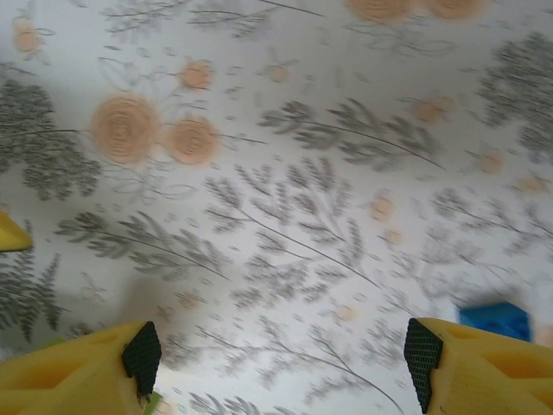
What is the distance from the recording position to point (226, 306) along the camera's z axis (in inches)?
8.22

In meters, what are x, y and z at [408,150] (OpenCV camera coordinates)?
(0.076, -0.033, 0.199)

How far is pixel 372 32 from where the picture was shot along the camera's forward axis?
0.194 meters

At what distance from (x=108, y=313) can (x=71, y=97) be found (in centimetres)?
13.5

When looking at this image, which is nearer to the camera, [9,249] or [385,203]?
[9,249]

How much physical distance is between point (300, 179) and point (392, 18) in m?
0.107

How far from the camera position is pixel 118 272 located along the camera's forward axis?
20.9cm

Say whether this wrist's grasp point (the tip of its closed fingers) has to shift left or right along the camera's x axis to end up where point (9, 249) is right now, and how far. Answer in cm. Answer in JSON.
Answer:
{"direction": "left", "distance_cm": 11.5}

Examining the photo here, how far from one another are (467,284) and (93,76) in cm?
25.8

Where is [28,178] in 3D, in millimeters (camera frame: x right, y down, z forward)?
(-155, -18, 206)

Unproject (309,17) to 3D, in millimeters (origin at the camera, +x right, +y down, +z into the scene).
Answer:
(18, -110, 195)

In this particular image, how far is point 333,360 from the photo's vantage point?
210 millimetres

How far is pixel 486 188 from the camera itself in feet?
0.654

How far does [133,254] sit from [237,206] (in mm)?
71

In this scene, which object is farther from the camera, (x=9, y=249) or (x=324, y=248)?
(x=324, y=248)

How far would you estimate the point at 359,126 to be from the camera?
199 mm

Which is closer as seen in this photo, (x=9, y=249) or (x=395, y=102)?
(x=9, y=249)

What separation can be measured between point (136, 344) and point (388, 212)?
0.160 meters

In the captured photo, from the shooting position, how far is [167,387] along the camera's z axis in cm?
21.4

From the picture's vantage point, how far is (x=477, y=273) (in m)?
0.203

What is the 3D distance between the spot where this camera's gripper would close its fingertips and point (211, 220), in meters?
0.123

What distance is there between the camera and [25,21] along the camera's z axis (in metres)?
0.199

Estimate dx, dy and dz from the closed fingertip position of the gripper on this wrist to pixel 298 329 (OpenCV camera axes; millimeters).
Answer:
(11, 40, 115)

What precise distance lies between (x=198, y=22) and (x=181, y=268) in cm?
14.7

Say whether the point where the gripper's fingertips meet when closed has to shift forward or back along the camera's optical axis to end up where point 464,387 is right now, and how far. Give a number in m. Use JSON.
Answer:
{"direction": "back", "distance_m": 0.027}
